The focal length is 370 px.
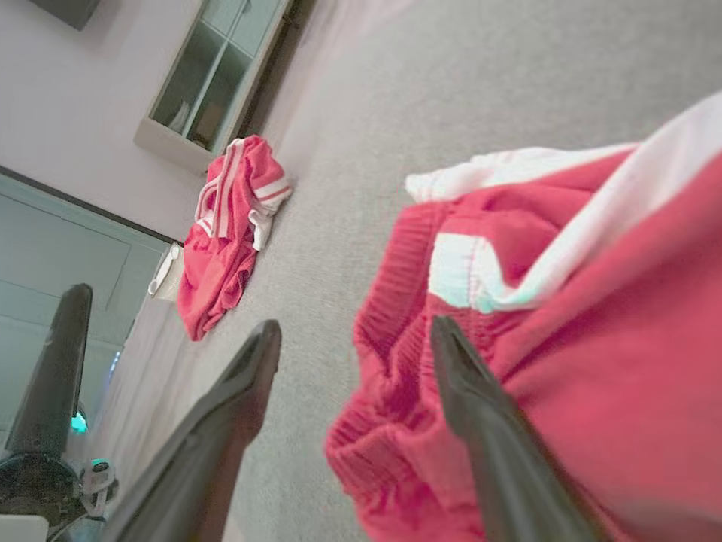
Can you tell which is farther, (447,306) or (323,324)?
(323,324)

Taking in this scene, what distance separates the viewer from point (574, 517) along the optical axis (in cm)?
5.4

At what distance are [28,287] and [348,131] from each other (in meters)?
2.418

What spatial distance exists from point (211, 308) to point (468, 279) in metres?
0.360

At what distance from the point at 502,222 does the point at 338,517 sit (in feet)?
0.524

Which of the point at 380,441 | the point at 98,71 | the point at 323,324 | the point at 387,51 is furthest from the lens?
the point at 98,71

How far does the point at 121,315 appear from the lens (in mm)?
2136

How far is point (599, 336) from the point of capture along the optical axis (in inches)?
3.57

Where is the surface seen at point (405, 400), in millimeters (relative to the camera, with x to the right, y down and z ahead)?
(14, 42, 117)

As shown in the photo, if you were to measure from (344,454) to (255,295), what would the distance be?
0.827 ft

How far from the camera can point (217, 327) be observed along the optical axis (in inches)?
16.12

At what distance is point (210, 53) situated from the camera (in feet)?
6.391

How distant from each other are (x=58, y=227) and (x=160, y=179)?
0.596 metres

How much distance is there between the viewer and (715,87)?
0.373 feet

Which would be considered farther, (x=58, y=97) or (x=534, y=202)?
(x=58, y=97)

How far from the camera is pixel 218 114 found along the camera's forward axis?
6.782 ft

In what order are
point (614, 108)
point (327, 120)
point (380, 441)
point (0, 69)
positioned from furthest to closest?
point (0, 69) > point (327, 120) > point (614, 108) > point (380, 441)

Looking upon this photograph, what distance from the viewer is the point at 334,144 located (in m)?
0.325

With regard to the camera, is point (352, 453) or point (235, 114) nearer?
point (352, 453)

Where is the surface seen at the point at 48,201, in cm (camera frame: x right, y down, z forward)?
(-164.5, -36.9, 190.2)

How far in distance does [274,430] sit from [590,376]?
210 mm

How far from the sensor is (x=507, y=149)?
0.551 feet

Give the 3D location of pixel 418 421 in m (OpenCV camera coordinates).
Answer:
(0.018, 0.046, 0.111)
